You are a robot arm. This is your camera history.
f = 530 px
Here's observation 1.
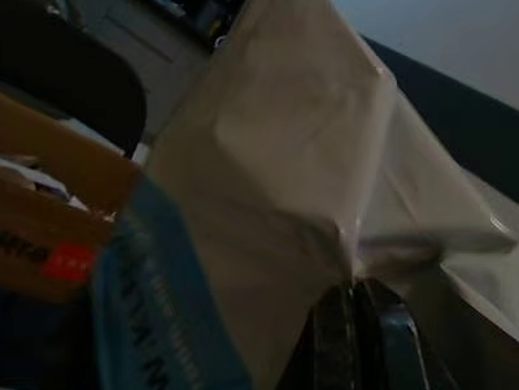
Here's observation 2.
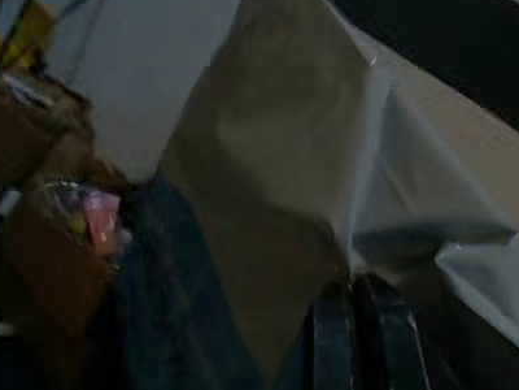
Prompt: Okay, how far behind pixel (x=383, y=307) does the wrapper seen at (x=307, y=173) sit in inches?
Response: 1.4

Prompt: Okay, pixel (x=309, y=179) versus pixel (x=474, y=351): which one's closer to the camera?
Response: pixel (x=474, y=351)

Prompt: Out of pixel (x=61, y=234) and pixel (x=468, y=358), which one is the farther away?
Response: pixel (x=61, y=234)

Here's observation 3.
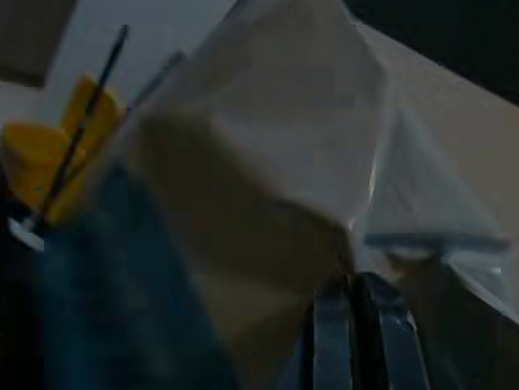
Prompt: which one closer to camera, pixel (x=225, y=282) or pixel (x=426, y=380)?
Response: pixel (x=426, y=380)

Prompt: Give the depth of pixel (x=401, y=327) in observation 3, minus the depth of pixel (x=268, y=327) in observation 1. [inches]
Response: -1.5

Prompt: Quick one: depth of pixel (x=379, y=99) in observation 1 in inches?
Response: 4.9

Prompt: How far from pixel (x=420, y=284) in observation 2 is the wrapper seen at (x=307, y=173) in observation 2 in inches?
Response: 1.4

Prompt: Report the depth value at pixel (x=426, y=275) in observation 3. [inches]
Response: 4.6

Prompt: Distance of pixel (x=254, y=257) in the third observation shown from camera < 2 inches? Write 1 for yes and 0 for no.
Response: 0

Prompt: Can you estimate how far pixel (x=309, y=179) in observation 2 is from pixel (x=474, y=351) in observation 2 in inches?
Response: 1.9

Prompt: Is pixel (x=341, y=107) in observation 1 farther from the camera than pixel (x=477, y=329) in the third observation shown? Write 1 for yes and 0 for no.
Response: 1

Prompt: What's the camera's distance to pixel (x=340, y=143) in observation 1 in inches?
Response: 4.7

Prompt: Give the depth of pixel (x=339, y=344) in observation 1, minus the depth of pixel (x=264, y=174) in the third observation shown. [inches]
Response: -1.5

